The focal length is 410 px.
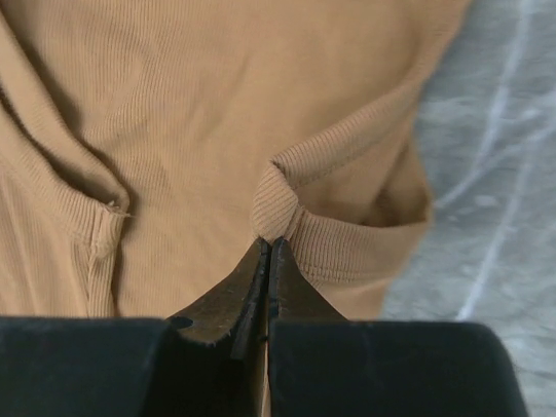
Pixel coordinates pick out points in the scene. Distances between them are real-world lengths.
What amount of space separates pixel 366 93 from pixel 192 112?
76mm

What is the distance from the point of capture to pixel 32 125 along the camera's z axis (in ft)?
0.612

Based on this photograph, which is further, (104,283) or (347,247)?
(104,283)

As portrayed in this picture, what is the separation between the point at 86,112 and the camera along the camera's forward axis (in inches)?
7.30

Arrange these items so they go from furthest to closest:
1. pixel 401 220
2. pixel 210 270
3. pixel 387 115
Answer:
pixel 210 270 > pixel 401 220 > pixel 387 115

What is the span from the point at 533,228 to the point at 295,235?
0.363 feet

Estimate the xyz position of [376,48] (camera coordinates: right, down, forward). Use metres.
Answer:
(0.040, -0.065, 0.161)

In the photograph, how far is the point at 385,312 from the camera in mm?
199

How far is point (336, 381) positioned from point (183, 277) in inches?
7.26

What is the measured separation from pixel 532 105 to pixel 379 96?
0.206 feet

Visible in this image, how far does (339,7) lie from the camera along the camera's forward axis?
0.522 feet

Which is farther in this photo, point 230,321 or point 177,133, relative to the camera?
point 177,133

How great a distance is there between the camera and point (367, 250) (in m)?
0.165

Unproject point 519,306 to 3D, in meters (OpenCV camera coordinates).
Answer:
(0.115, 0.047, 0.189)

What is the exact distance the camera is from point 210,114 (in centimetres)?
17.8

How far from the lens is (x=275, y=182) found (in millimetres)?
148

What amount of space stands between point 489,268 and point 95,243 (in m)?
0.190

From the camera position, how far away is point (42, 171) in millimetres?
192

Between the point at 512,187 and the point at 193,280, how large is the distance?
15.5 cm

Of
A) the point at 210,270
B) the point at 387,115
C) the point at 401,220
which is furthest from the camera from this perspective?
the point at 210,270

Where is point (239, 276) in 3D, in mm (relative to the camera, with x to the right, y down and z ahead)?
(-10, 18, 106)

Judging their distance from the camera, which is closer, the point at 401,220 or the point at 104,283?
the point at 401,220

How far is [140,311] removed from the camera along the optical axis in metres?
0.216
